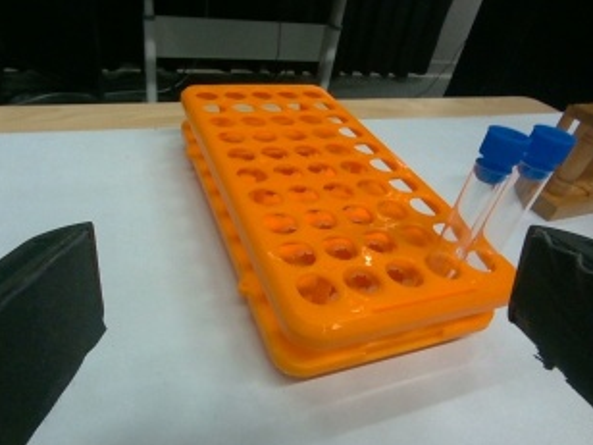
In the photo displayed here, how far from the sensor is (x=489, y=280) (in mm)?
204

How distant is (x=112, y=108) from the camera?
0.419 meters

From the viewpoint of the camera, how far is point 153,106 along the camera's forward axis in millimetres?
437

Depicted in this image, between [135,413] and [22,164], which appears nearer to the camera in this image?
[135,413]

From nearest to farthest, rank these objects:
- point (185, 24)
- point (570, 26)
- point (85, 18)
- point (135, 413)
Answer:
1. point (135, 413)
2. point (570, 26)
3. point (85, 18)
4. point (185, 24)

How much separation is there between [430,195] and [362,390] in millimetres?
121

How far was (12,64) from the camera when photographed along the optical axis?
5.441 feet

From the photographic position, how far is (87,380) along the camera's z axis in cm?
17.7

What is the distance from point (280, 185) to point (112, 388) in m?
0.132

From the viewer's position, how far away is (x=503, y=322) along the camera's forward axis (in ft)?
0.830

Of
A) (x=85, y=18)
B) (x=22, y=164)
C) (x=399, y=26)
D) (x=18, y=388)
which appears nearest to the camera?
(x=18, y=388)

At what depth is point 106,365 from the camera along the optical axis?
0.604ft

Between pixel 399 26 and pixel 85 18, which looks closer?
pixel 85 18

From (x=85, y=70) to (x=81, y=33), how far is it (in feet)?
0.423

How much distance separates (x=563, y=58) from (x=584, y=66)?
63 mm

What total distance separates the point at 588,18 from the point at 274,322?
140.2 centimetres

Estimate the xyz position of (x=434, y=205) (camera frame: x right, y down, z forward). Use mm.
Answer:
(80, -10, 252)

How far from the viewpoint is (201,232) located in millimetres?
266

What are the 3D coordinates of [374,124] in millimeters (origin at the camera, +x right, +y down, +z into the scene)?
(81, -104, 449)

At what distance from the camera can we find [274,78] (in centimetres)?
223.1

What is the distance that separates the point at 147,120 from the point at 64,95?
1614 mm

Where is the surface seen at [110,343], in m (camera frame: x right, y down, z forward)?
(-0.089, 0.058, 0.193)

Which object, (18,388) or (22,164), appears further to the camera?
(22,164)
